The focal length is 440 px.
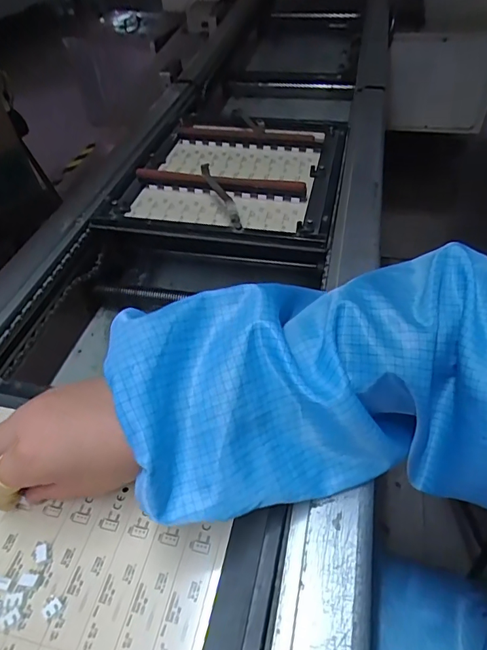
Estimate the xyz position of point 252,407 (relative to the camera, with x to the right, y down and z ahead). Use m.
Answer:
(0.005, 0.047, 0.252)

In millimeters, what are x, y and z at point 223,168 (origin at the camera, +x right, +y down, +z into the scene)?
(-26, -204, 578)

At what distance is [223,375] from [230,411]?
20 millimetres

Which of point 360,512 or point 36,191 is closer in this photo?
point 360,512

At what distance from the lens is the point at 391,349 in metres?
0.260

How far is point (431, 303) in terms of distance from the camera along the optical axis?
0.277 meters

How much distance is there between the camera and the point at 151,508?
22.8cm

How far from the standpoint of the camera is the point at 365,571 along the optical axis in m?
0.250

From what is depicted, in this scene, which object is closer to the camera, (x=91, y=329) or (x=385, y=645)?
(x=385, y=645)

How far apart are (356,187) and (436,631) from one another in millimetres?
442

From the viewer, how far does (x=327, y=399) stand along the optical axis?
0.804ft

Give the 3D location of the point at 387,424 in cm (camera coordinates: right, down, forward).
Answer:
(10.1, 6.9, 31.0)

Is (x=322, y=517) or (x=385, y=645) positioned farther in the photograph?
(x=385, y=645)

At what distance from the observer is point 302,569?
25.1cm

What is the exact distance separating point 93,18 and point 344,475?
1696mm

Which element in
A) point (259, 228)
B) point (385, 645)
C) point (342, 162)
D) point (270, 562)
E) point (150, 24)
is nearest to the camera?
point (270, 562)

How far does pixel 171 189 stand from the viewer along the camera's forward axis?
546 millimetres

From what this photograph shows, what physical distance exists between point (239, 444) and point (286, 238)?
0.903 ft

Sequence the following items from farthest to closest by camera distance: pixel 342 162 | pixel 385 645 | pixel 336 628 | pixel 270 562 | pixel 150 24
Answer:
pixel 150 24 → pixel 342 162 → pixel 385 645 → pixel 270 562 → pixel 336 628

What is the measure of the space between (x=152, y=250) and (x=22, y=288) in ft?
0.680

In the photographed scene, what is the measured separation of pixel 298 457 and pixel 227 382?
68 mm

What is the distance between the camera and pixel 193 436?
0.248 meters

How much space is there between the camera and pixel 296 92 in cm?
84.8
